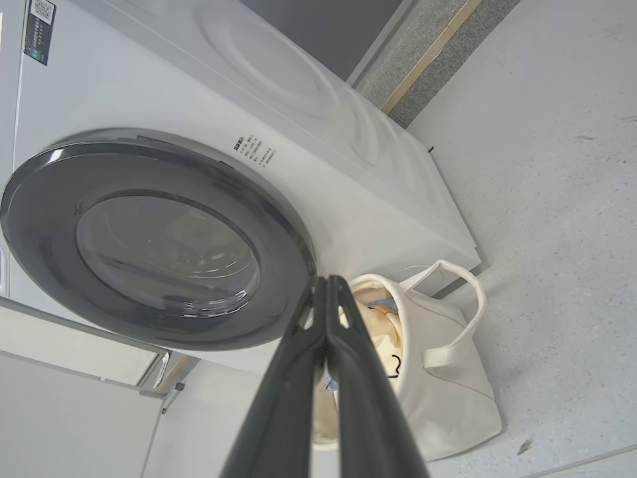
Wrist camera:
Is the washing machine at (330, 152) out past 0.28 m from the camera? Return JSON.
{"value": true}
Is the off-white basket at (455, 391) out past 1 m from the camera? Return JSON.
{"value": false}
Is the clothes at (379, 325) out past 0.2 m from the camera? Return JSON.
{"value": true}
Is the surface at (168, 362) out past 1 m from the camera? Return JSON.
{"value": true}
